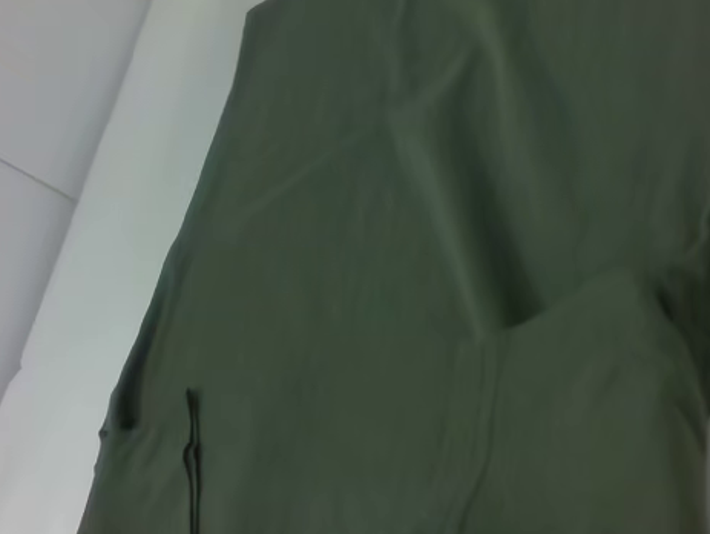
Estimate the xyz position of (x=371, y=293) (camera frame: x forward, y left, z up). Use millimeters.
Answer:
(463, -8, -13)

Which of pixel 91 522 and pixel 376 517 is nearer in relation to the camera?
pixel 376 517

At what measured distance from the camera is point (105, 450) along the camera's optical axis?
24.48 inches

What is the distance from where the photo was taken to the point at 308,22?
2.360 feet

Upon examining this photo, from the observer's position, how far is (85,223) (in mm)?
1008

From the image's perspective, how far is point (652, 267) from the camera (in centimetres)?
31.7

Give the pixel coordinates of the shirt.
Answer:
(451,313)

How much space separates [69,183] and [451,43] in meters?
0.70

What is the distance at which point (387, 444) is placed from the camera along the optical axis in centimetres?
39.6

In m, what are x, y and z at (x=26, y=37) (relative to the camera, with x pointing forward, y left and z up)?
(1.108, 0.387, 0.270)

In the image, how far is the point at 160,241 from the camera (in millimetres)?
778

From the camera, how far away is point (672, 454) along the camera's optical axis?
0.28 meters

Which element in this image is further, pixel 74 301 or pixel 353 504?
pixel 74 301

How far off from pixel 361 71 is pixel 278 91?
120 mm

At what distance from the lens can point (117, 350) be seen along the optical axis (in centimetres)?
74.0

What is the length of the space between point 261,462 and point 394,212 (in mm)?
146

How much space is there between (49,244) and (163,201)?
0.30m
